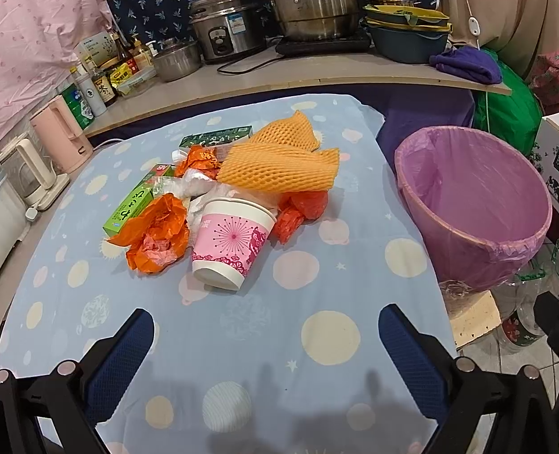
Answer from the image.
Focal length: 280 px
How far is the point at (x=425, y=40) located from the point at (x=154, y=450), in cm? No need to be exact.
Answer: 87cm.
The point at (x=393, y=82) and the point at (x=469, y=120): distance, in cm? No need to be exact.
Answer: 31cm.
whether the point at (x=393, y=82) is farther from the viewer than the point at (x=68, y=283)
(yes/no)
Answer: Yes.
